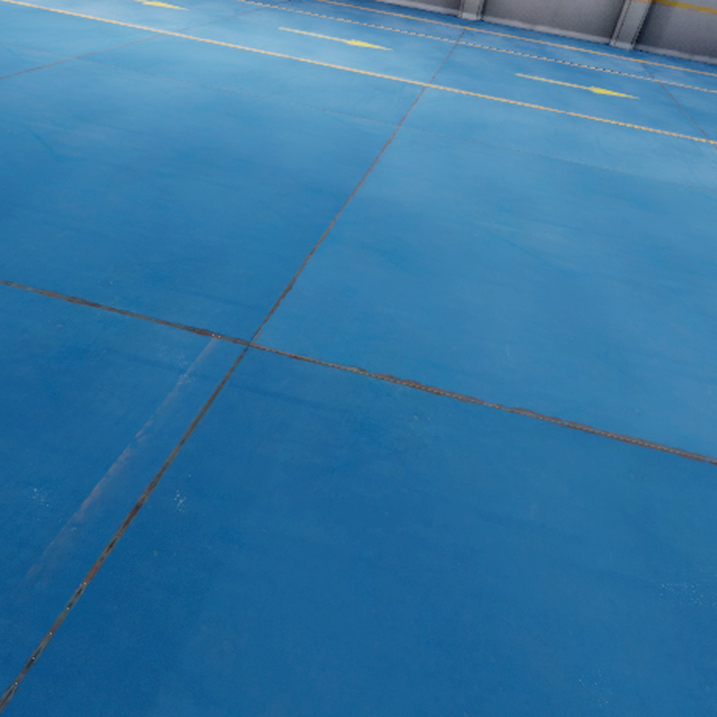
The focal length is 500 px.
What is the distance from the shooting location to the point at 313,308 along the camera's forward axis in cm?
293

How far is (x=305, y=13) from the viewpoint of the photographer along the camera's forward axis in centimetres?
1023

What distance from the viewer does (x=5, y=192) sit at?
3.56m

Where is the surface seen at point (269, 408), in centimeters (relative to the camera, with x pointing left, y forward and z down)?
(40, 235, 23)

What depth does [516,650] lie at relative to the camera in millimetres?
1670

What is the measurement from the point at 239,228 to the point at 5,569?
2416 mm

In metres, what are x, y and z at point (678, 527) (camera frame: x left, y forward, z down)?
(-1.36, 2.06, 0.71)

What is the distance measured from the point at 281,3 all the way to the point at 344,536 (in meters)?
12.3

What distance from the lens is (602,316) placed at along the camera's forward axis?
3158mm

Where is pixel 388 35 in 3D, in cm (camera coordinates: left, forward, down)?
(-60, 952, -631)

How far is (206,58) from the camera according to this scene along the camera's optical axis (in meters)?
6.74

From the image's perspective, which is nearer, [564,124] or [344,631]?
[344,631]

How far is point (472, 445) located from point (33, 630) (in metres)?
1.71

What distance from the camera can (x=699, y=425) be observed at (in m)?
2.51

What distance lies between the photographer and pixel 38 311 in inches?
106

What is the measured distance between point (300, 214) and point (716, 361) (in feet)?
9.69

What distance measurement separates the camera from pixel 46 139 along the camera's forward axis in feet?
14.0

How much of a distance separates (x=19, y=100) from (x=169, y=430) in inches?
178

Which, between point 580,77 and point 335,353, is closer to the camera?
point 335,353

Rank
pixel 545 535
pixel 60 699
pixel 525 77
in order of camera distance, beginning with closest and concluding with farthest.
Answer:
1. pixel 60 699
2. pixel 545 535
3. pixel 525 77

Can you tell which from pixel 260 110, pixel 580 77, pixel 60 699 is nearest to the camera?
pixel 60 699

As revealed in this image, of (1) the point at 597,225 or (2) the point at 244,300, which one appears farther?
(1) the point at 597,225

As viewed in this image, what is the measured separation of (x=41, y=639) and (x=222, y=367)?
4.10 feet
